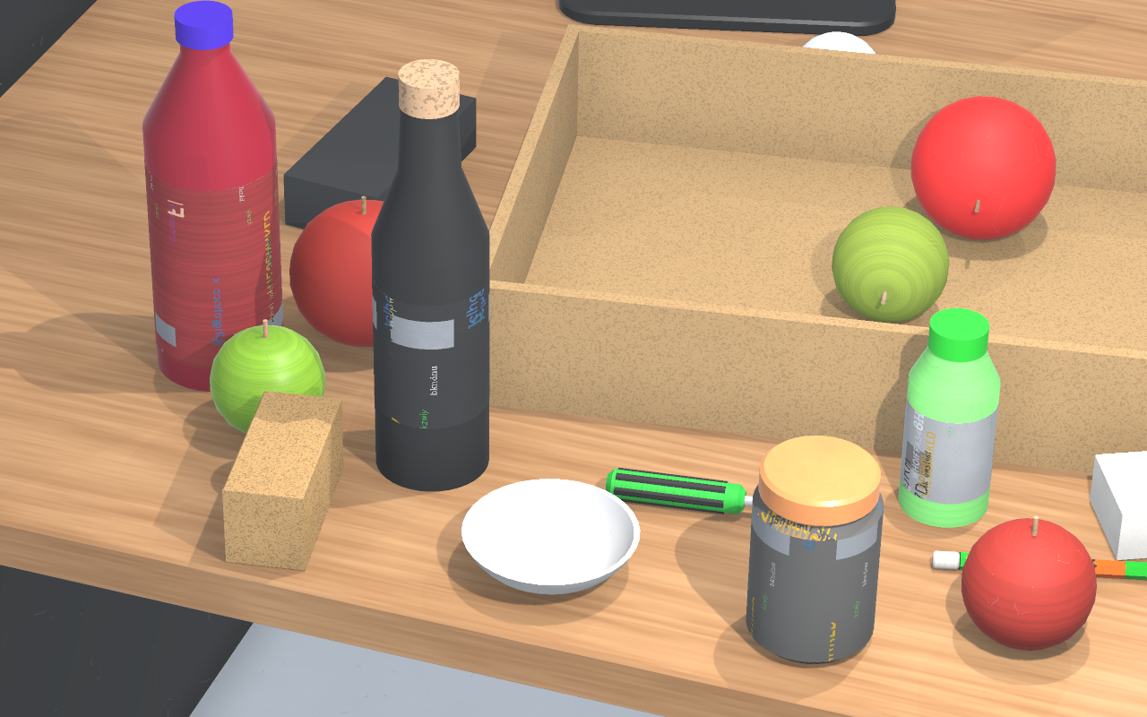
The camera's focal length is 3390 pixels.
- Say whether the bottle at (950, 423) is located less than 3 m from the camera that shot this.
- yes
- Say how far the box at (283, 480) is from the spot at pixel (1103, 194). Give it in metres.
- It's about 0.6 m.
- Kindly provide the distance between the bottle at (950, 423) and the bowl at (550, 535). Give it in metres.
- About 0.2 m, straight-line.
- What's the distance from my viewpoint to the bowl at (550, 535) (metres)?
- 1.7 m from the camera.
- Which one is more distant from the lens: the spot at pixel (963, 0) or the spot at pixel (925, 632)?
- The farther one is the spot at pixel (963, 0).
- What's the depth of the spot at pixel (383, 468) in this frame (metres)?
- Roughly 1.8 m from the viewpoint.
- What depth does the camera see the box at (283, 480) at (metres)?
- Depth: 1.7 m.
